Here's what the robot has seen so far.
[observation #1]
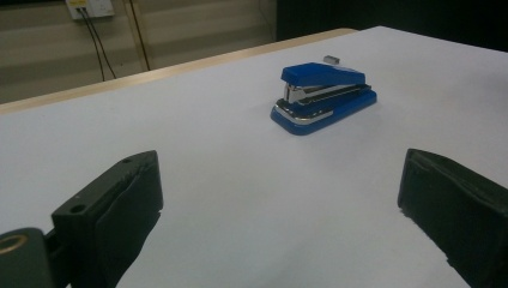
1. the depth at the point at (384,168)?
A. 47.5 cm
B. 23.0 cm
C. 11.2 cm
B
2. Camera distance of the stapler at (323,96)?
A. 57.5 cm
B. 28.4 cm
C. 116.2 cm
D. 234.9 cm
B
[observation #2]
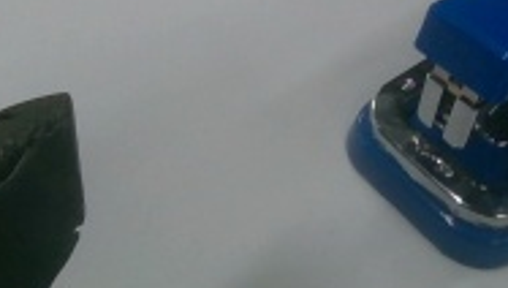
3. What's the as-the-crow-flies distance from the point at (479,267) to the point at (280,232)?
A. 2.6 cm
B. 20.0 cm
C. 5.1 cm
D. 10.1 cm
C
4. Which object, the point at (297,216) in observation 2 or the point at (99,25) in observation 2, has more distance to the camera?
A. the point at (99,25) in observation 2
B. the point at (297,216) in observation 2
A
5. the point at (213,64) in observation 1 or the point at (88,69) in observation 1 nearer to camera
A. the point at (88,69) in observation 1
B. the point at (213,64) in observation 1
B
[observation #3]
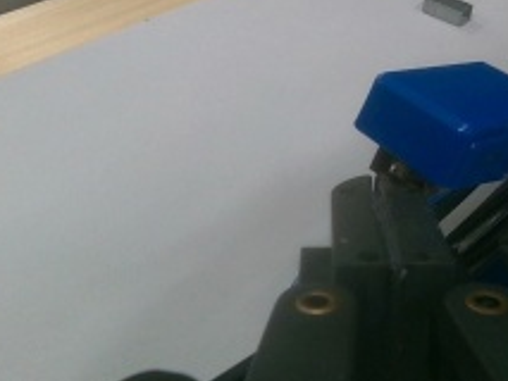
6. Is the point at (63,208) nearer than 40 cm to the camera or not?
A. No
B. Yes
B
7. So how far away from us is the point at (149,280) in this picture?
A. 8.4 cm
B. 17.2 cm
B
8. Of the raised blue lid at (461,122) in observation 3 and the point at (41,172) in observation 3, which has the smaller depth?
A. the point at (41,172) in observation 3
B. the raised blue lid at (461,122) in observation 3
B
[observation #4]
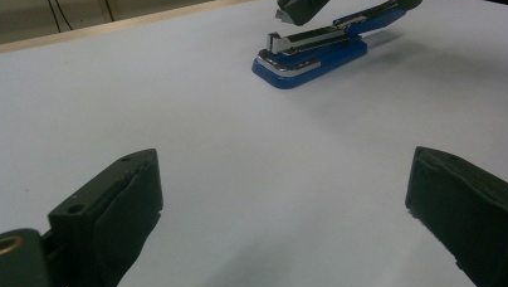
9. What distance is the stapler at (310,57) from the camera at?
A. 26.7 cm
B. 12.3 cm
A
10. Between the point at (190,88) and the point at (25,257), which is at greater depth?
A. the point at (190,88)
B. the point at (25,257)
A
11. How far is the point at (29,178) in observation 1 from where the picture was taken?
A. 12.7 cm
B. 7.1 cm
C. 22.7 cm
C
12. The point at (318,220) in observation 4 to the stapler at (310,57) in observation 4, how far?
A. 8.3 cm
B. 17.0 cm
B
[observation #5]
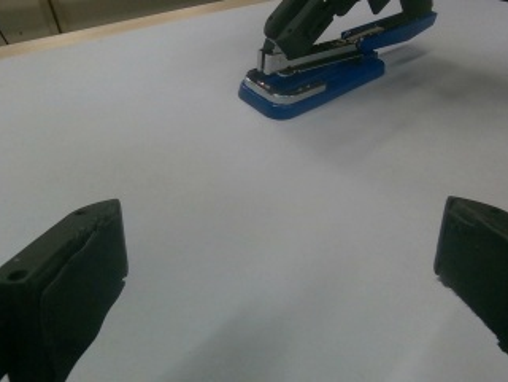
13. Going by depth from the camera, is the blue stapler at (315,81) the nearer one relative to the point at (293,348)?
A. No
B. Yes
A
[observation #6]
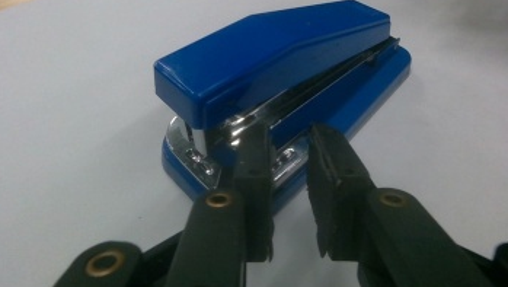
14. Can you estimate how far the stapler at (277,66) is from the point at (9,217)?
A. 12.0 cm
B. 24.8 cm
A
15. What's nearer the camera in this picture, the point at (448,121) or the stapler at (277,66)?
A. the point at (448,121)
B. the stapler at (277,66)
B
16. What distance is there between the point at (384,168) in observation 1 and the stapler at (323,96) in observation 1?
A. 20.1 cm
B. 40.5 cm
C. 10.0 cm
C
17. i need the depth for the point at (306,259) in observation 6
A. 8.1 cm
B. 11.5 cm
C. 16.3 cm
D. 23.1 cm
B
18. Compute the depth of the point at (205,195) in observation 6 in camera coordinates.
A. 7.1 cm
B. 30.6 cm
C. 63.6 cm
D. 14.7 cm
A
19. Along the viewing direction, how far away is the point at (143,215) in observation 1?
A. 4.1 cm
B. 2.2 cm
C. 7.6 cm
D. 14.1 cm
C
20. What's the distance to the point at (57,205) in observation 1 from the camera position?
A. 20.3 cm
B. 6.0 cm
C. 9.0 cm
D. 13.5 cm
A
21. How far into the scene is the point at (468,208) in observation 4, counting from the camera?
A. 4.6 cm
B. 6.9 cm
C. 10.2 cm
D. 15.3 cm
B
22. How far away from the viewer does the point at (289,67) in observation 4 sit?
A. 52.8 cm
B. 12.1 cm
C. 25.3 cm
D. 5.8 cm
C
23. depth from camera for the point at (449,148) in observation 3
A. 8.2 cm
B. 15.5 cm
A
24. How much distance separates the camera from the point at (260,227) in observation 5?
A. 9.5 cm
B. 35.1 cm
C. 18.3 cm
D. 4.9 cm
C
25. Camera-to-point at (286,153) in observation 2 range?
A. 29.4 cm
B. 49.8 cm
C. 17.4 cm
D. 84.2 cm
C
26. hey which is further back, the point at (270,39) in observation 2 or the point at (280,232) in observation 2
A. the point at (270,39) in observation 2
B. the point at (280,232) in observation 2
A
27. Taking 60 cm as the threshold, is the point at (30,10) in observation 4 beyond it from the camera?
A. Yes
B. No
A
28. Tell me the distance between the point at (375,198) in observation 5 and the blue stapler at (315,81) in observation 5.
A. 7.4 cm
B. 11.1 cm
B
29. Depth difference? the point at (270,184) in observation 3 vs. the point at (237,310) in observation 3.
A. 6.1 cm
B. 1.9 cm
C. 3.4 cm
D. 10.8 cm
C
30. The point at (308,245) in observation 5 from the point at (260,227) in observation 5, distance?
2.6 cm
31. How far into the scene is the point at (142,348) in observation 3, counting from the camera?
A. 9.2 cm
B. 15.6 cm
B
